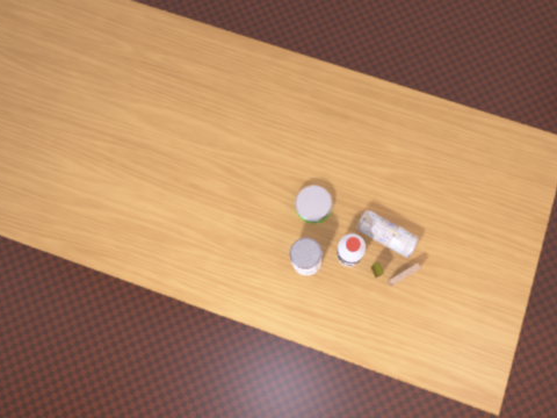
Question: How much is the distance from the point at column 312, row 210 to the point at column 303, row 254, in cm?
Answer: roughly 14 cm

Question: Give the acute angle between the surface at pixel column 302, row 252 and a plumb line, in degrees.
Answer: roughly 90 deg

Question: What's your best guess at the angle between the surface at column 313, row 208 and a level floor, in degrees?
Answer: roughly 0 deg

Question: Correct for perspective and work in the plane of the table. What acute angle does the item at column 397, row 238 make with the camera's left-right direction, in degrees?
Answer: roughly 30 deg

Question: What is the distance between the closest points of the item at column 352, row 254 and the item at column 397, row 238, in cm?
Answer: roughly 2 cm

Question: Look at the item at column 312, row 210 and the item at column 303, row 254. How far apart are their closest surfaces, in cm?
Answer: roughly 5 cm

